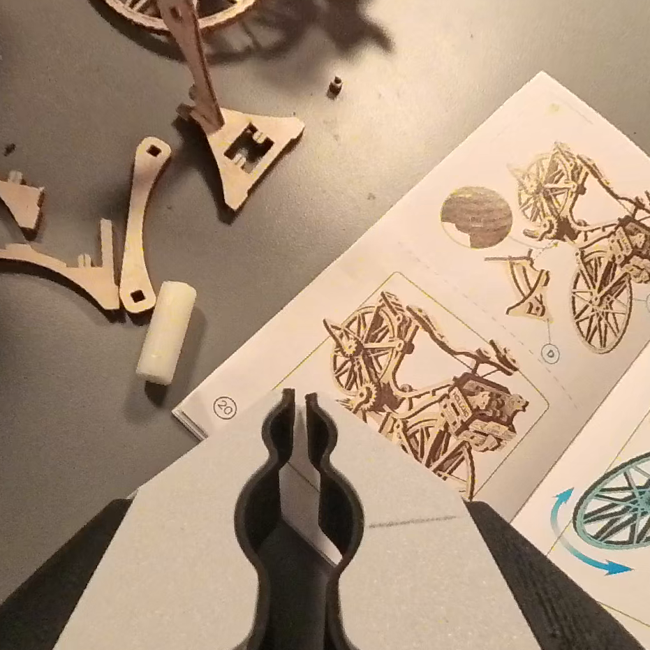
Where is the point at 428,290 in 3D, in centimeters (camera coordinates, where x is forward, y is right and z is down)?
(17.8, 3.1, -0.7)

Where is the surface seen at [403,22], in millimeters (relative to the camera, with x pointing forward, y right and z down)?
(229, 27, -101)

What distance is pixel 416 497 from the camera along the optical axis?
9.3 centimetres

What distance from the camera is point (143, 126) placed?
0.186 metres

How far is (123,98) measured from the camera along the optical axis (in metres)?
0.189

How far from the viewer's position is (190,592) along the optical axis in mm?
72

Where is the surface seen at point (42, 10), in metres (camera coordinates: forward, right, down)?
(0.197, -0.088, -0.093)

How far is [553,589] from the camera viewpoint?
0.244 feet

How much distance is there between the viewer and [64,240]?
0.163m

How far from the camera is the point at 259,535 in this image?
0.325 feet

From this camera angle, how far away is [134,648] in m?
0.063

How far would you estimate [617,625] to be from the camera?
0.068m
